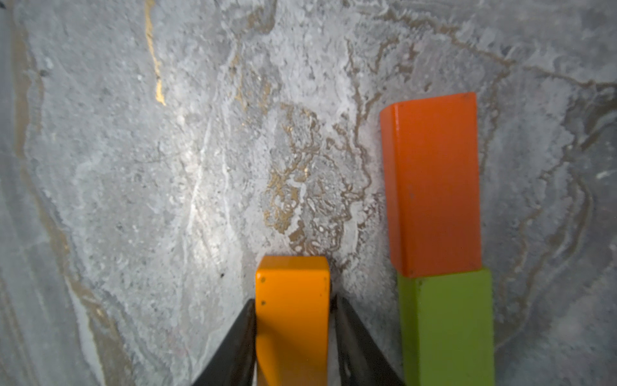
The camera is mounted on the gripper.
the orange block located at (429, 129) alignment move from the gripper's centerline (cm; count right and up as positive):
4.4, 7.2
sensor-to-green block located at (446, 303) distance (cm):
8.0
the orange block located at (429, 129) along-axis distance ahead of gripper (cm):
1.2
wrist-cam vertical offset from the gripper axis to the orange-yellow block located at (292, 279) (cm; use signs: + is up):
2.5
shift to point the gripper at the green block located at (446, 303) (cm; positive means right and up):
5.5, 1.6
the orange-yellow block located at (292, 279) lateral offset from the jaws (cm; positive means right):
-0.3
